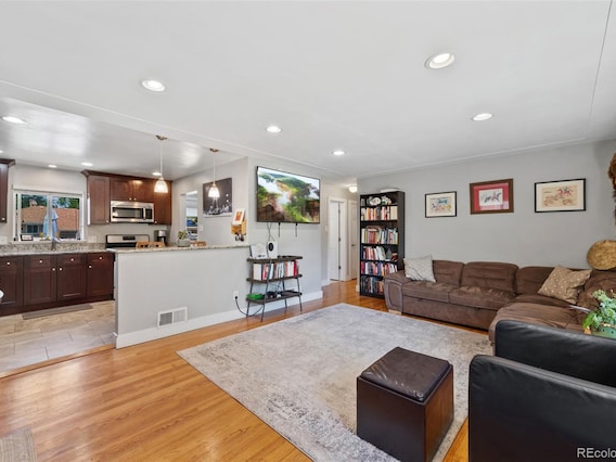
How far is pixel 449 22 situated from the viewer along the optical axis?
1.52 meters

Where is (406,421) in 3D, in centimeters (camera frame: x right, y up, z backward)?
(53, -104, -152)

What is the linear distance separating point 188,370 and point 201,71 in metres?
2.54

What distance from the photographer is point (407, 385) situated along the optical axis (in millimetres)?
1564

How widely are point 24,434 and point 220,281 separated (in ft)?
7.84

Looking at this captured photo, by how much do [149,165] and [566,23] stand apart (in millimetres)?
5251

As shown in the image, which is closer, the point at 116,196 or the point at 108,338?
the point at 108,338

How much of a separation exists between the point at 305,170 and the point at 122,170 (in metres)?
3.46

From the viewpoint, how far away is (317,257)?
532 cm

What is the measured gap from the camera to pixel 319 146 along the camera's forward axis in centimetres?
377

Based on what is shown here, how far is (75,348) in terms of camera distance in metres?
2.91

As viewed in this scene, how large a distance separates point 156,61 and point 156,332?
9.52 feet

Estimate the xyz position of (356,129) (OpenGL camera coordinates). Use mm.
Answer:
(538, 1149, -3131)

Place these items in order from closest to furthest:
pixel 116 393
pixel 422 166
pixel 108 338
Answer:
pixel 116 393 → pixel 108 338 → pixel 422 166

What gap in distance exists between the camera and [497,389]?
115 cm

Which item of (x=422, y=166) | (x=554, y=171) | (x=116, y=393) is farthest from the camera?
(x=422, y=166)

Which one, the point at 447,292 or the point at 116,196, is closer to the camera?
the point at 447,292

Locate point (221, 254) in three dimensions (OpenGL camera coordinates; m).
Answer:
(-1.27, -0.34, -3.98)

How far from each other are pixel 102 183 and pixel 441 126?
5772mm

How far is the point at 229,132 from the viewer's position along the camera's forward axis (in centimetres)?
321

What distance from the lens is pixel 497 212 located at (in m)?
4.25

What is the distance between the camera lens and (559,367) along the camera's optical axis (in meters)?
1.59

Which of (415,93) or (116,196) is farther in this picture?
(116,196)
